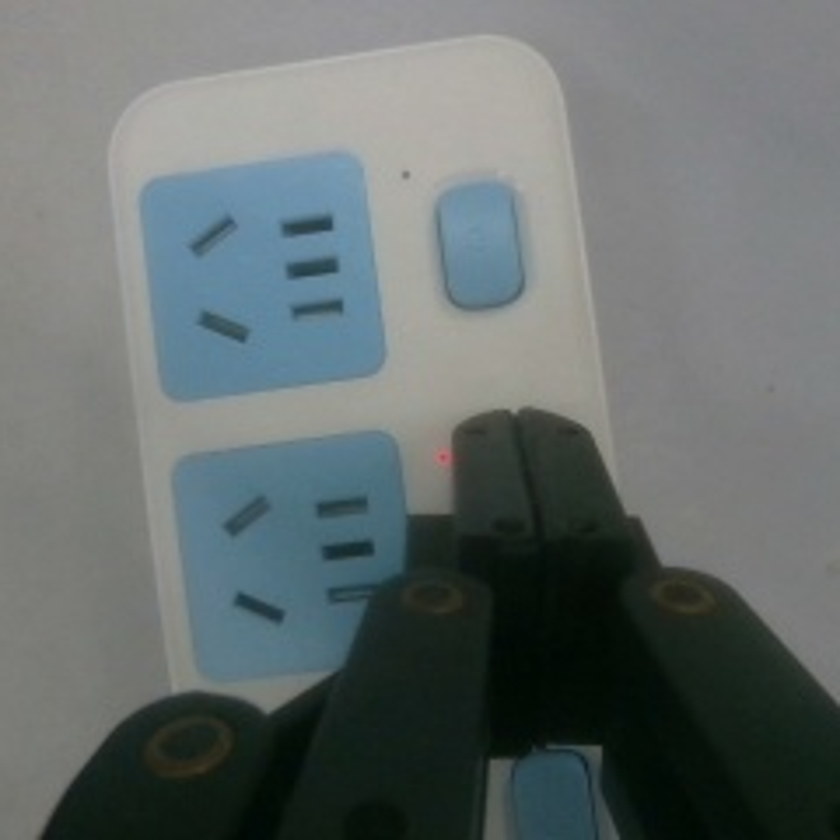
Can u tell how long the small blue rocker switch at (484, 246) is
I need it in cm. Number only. 1.8
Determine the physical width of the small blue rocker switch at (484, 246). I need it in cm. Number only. 1.2
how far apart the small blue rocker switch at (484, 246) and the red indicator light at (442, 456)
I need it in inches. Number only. 1.2
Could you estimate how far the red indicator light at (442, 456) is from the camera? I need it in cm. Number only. 11.0
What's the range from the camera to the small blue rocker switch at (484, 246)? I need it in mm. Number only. 110
